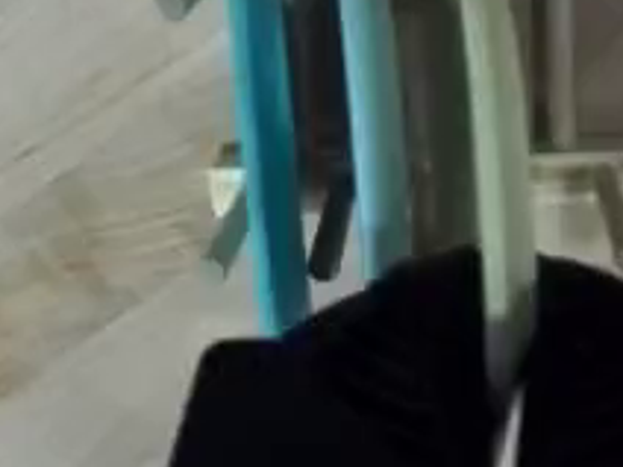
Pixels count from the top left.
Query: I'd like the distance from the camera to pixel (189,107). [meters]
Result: 0.324 m
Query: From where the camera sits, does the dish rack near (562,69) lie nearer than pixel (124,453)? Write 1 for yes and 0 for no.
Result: 1
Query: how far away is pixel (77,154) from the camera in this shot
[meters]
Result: 0.334 m
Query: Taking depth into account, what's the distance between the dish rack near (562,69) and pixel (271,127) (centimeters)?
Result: 11.6 cm
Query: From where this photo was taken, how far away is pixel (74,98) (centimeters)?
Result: 32.7 cm
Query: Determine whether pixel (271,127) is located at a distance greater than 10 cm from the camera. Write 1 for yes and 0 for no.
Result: 1
